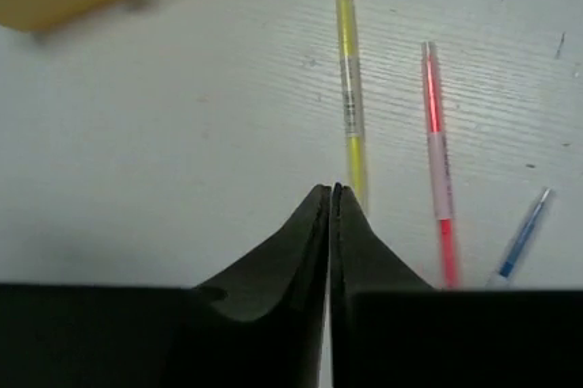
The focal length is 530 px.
Q: The pink pen at pixel (438, 151) sideways from the fingers: how far? Tell me briefly.
A: Looks like 5.2 centimeters to the right.
Q: Would a 3 centimeters advance of the TCP along its approach vector fall short of the blue pen at pixel (515, 250)?
A: yes
Q: How far forward, along the gripper's axis, is the pink pen at pixel (438, 151) from the tips of the jaws? Tell me briefly.
A: Close to 10.2 centimeters.
